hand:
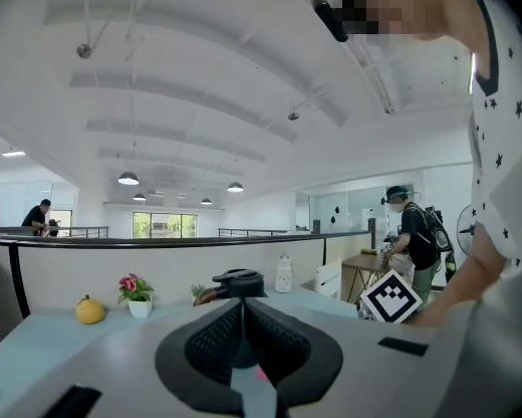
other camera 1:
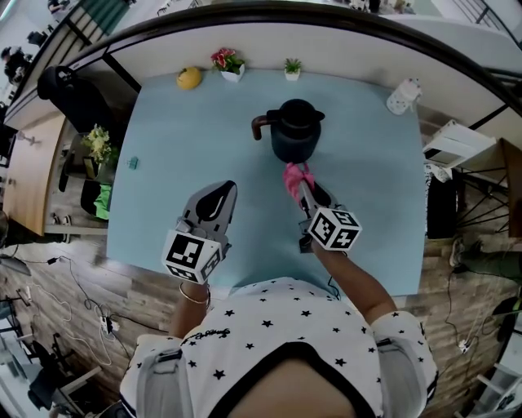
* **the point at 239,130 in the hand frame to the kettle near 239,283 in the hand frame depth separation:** 3.67 meters
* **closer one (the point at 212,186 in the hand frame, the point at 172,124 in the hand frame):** the point at 172,124 in the hand frame
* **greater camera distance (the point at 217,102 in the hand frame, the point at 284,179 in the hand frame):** the point at 284,179 in the hand frame
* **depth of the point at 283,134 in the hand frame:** 4.08 meters
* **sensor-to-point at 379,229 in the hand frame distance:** 3.84 meters
